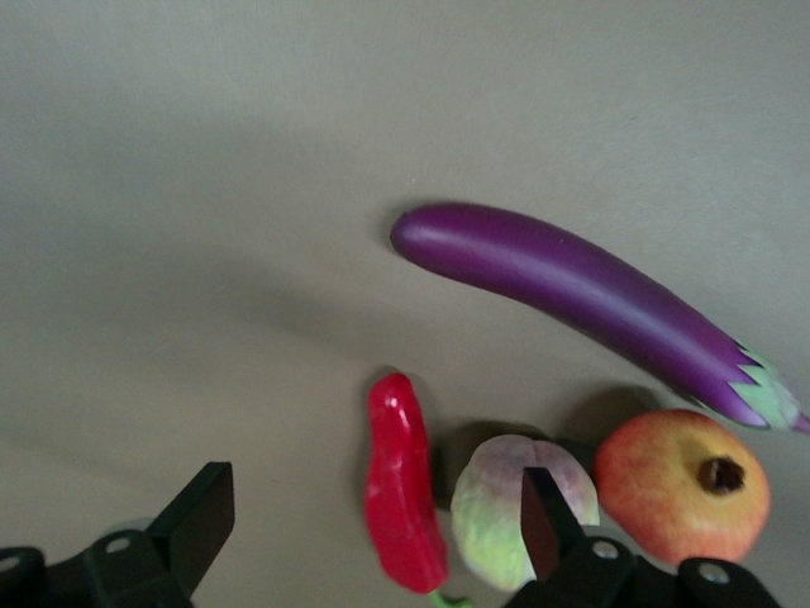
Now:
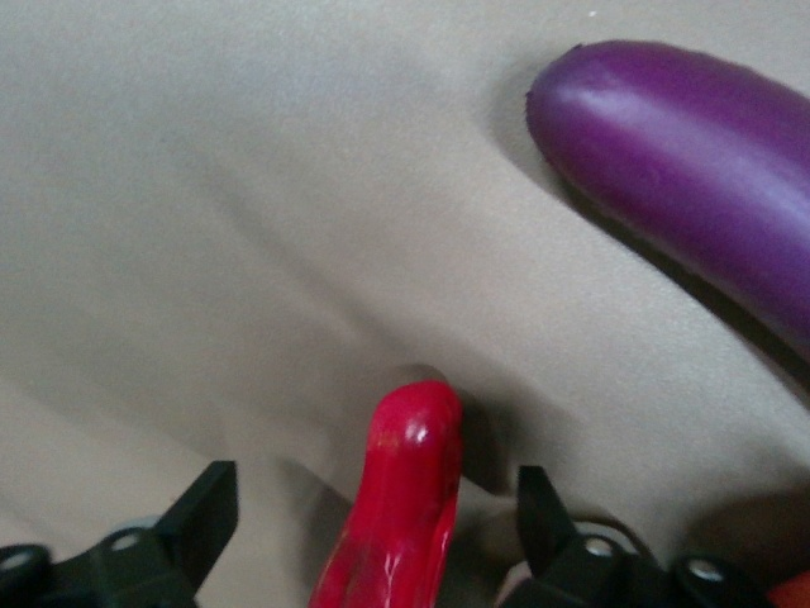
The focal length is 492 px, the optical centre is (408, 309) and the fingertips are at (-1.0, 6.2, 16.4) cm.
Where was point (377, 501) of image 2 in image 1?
[382, 443]
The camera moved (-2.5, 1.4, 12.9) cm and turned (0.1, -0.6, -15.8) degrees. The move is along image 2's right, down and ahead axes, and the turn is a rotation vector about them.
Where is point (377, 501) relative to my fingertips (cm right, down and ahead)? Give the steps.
Same point in image 1: (382, 443)
Lens distortion: small
With the camera's turn undone = (382, 443) rotated by (-0.1, 0.6, 15.8) degrees = (351, 432)
Shift in y = 432 − 501 = -69 px
Pixels from centre = 432 − 309 = 123 px
Depth = (focal length × move down − pixels from centre × move ahead) / shift = (492 × 1.4 − 123 × 12.9) / (-69) = (688.8 − 1586.7) / (-69) = -897.9 / (-69) = 13.0 cm
Right of the camera = (x − centre x) × depth / focal length = (377 − 408) × 13.0 / 492 = -0.8 cm
Down from the camera = (y − centre y) × depth / focal length = (501 − 309) × 13.0 / 492 = 5.1 cm
Offset = (right, down, depth) − fingertips = (-0.8, 5.1, 13.0) − (-1.0, 6.2, 16.4) = (0.2, -1.1, -3.4) cm
Between the fingers? maybe
